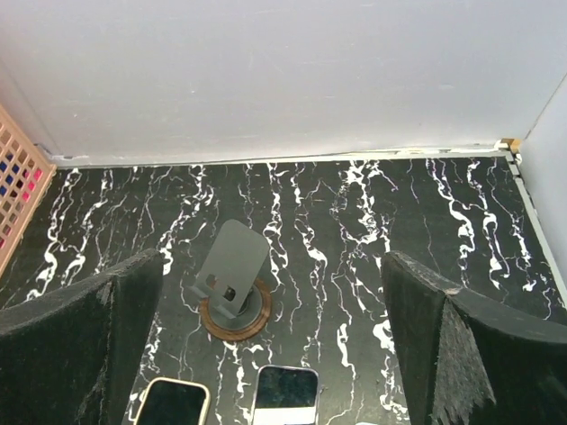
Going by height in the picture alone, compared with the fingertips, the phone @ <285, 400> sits lower.
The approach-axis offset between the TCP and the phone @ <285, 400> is 38 mm.
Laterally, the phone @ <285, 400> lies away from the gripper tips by 3 mm to the right.
